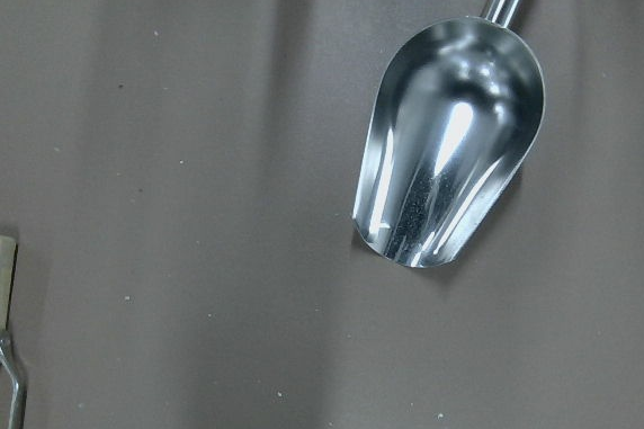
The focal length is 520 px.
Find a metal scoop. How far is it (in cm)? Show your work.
Location: (462, 98)
Edge pixels: (375, 108), (528, 149)
Size in pixels = sqrt((528 - 375)^2 + (149 - 108)^2) = 158 px
Actual size: about 9.2 cm
Depth = focal length * actual size / size in pixels = 520 * 9.2 / 158 = 30.3 cm
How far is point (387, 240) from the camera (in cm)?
32.0
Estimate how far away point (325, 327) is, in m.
0.328
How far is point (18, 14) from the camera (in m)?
0.352
